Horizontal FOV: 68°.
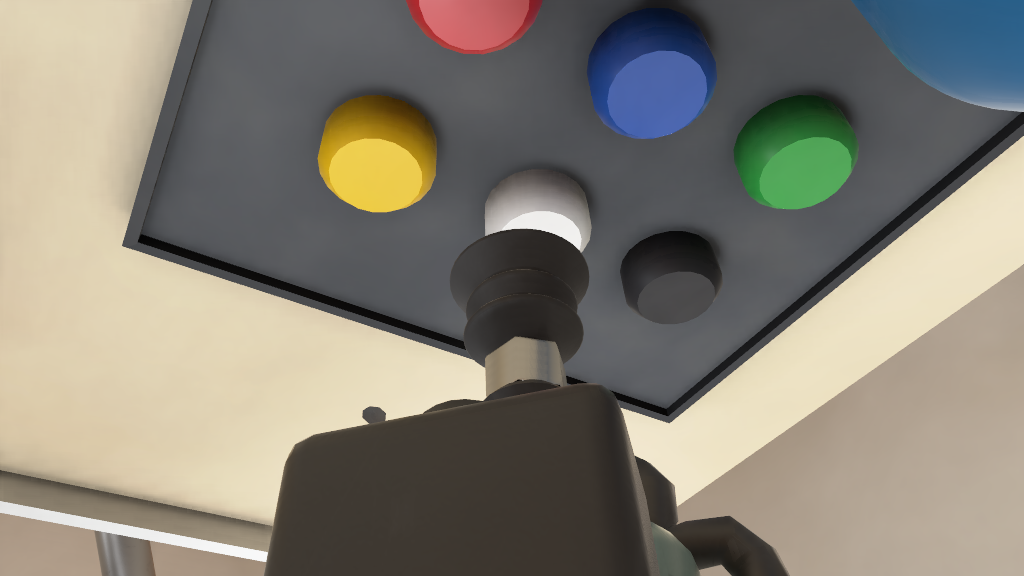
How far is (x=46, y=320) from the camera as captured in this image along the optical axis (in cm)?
29.2

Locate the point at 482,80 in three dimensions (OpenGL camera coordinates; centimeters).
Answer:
(-0.8, 5.9, -21.4)

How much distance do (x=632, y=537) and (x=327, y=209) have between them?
206mm

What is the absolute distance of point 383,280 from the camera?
0.270m

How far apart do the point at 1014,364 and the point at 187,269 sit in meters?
1.017

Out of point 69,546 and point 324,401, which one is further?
point 69,546

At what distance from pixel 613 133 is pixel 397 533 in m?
0.185

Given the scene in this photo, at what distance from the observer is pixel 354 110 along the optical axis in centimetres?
21.2

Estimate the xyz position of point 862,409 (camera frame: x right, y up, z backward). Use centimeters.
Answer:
(52.3, -18.1, -113.0)

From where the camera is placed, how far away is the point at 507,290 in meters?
0.124

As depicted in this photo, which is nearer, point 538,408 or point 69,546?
point 538,408

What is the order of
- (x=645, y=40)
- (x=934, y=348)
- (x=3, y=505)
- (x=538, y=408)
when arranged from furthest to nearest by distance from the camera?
(x=934, y=348), (x=3, y=505), (x=645, y=40), (x=538, y=408)

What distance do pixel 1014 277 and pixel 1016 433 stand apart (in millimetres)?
207

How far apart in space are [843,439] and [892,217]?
99.1 cm

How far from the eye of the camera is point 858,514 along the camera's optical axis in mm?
1078

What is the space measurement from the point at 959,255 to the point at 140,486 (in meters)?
0.385

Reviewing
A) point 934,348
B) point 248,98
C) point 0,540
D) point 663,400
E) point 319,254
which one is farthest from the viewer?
point 0,540

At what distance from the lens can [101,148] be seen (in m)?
0.237

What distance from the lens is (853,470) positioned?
110.9 centimetres

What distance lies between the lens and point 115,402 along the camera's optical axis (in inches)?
13.02

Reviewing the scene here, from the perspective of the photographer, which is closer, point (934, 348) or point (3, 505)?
point (3, 505)

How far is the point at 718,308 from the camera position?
0.944ft

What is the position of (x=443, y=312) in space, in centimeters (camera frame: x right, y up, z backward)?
(-2.6, -0.9, -28.3)
